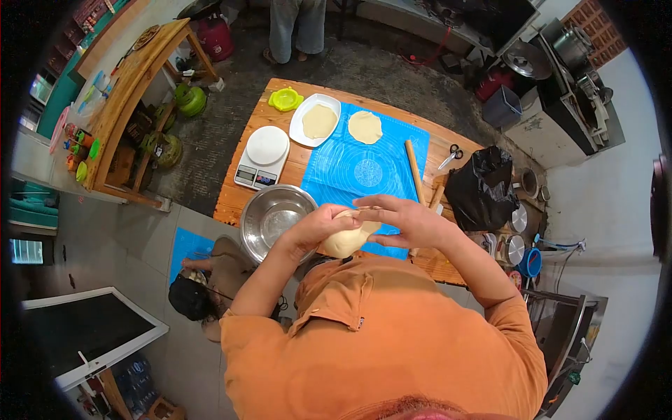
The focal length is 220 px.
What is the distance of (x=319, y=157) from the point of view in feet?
2.278

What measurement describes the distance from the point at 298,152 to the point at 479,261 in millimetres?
602

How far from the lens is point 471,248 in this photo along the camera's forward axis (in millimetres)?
327

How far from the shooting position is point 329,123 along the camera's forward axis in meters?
0.699

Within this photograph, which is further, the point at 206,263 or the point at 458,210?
the point at 206,263

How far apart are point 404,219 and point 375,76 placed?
175.6cm

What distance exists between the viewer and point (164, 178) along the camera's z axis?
4.144 ft

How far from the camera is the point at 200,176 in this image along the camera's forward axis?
1335 millimetres

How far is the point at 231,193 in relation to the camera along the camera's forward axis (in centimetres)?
63.9

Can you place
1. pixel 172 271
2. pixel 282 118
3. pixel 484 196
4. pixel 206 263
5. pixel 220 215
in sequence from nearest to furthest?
pixel 484 196 < pixel 220 215 < pixel 282 118 < pixel 206 263 < pixel 172 271

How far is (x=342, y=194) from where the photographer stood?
68.6cm

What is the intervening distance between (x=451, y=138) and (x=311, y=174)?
570mm

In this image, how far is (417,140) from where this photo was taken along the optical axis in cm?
73.4

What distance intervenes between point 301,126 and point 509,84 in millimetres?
2056

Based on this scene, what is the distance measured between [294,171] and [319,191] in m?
0.106

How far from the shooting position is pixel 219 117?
54.84 inches

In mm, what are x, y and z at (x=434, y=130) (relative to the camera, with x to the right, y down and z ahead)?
(367, -308, 749)

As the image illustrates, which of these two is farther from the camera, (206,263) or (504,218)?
(206,263)

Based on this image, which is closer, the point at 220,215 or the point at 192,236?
the point at 220,215

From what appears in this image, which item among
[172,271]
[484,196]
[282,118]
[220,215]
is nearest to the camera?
[484,196]

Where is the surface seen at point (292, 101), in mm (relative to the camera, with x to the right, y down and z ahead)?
(-174, -387, 692)

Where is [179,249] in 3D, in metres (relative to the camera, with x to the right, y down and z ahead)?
(-1.224, 0.306, 1.274)

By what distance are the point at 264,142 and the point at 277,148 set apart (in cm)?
5.0
